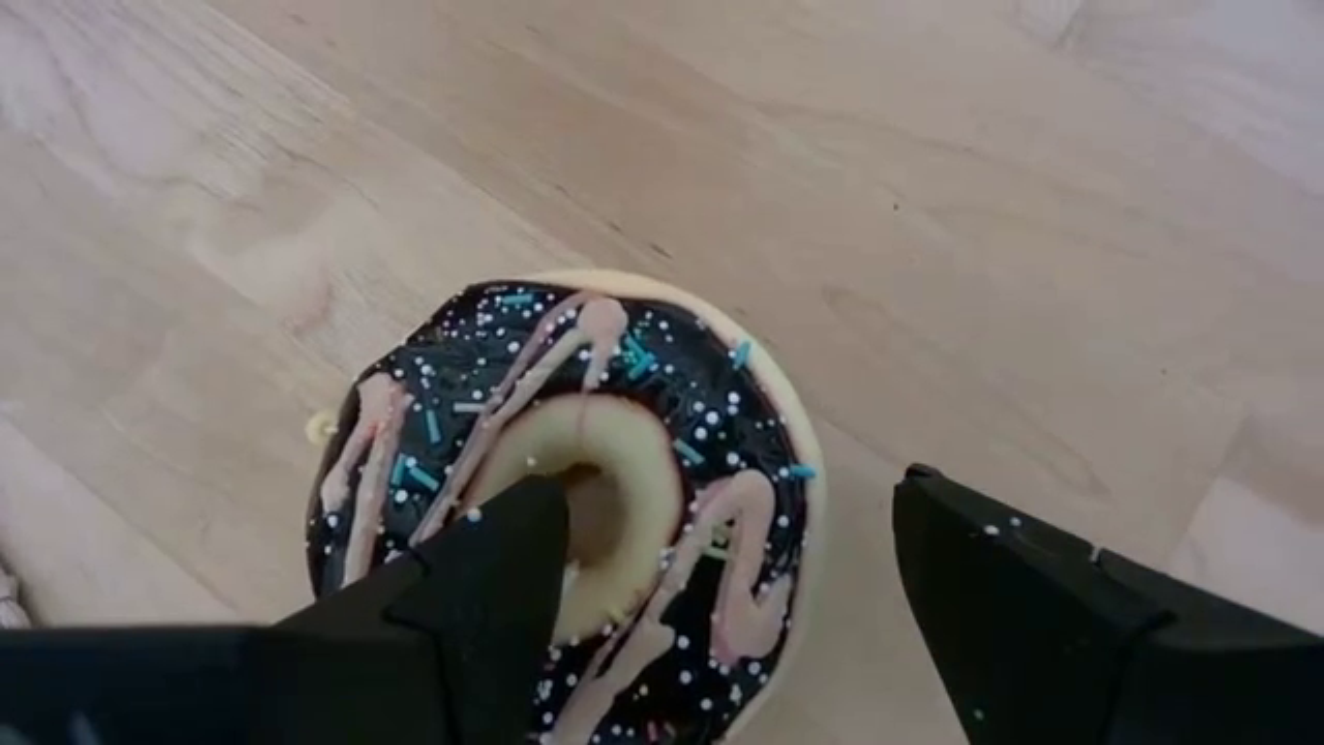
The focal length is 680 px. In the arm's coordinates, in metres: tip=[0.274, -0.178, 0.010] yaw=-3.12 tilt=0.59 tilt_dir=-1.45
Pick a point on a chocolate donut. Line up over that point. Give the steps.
Chocolate donut: at (683, 520)
Spot straight below the gripper: (733, 494)
Error right in the image ≈ -0.008 m
Error up in the image ≈ -0.005 m
Image right, in the arm's axes = (cos(yaw), sin(yaw)) = (cos(-3.12), sin(-3.12)) = (-1.000, -0.022)
Image up, in the arm's axes = (-sin(yaw), cos(yaw)) = (0.022, -1.000)
Move = error right × image right + error up × image up = -0.008 × (-1.000, -0.022) + (-0.005) × (0.022, -1.000) = (0.008, 0.005) m
Goal = tip + move = (0.274, -0.178) + (0.008, 0.005) = (0.282, -0.173) m
Distance to move = √(0.008² + 0.005²) = 0.009 m
Lined up already (within 0.02 m)? 0.009 < 0.02, so yes
